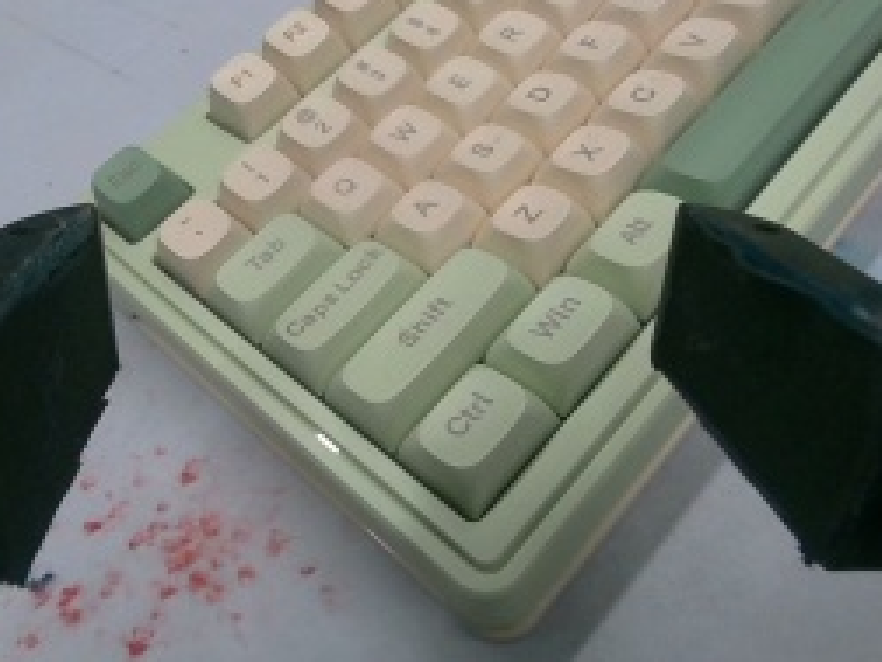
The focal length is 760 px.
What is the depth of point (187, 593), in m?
0.153
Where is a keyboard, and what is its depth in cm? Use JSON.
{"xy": [589, 54], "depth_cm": 16.6}
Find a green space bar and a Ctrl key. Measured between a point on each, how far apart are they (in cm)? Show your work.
Green space bar: at (736, 145), depth ≈ 14.3 cm
Ctrl key: at (474, 446), depth ≈ 12.2 cm
Gap across the image ≈ 7.5 cm
Depth gap = 14.3 − 12.2 = 2.1 cm
Distance = √(gap across the image² + depth gap²) = √(7.5² + 2.1²) = 7.8 cm
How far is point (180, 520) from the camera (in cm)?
16.3
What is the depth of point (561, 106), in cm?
15.9
